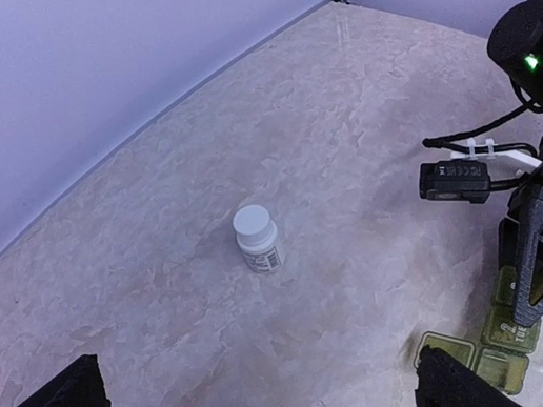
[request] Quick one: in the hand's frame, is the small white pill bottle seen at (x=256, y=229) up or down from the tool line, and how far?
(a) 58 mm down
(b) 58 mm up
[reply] (a) 58 mm down
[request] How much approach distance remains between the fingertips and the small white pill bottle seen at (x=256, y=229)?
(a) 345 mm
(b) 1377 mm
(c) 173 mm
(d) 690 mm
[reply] (c) 173 mm
